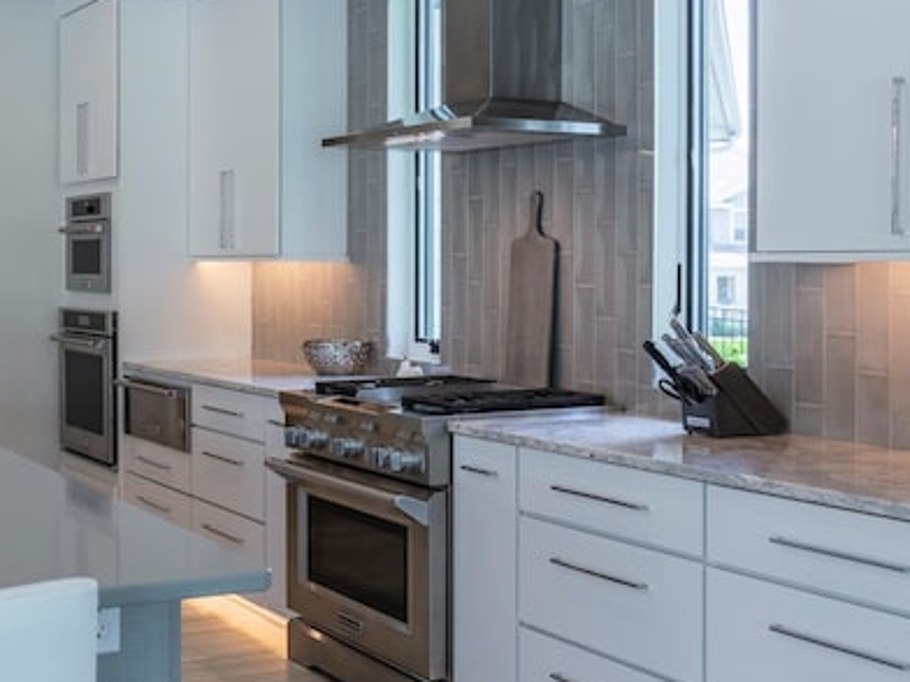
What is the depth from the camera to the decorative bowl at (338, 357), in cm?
491.0
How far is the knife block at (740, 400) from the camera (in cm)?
322.7
